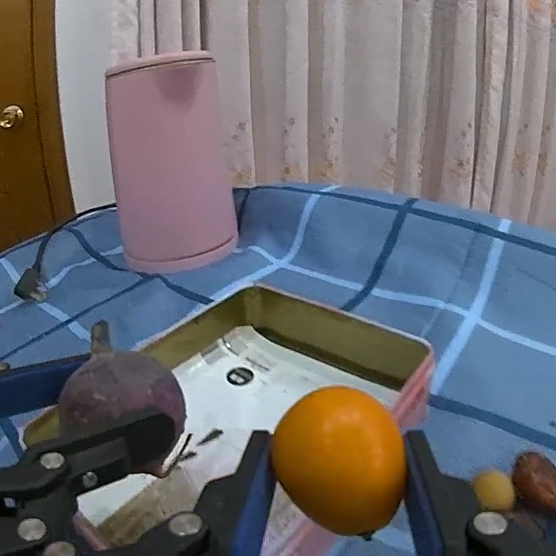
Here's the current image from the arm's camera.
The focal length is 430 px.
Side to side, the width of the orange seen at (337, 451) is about 3.7 cm.
